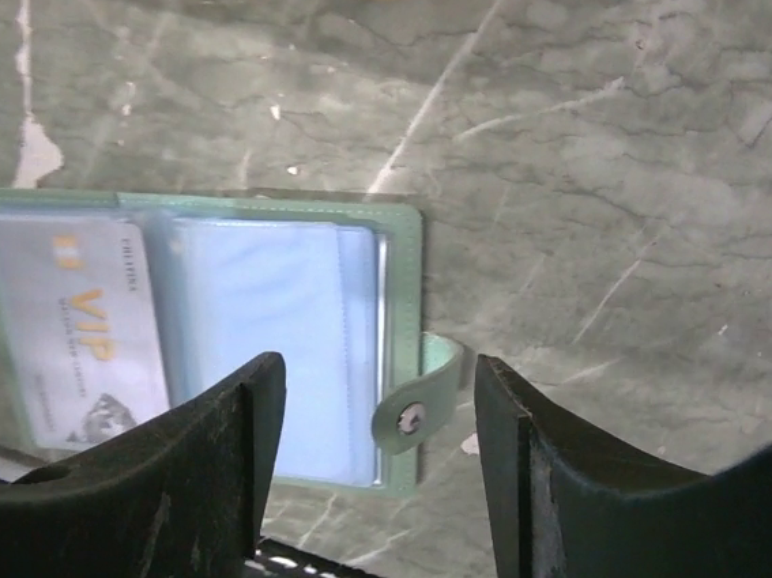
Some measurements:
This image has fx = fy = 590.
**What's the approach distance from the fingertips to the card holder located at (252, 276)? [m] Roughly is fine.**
0.04 m ahead.

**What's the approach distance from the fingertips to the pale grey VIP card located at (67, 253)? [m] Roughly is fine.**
0.05 m ahead.

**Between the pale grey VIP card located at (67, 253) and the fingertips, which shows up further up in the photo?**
The pale grey VIP card located at (67, 253) is further up in the photo.

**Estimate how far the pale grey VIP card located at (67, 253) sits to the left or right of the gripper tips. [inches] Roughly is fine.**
4 in to the left or so.

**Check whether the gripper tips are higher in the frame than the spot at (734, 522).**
Yes.

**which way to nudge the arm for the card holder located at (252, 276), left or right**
Should be left.

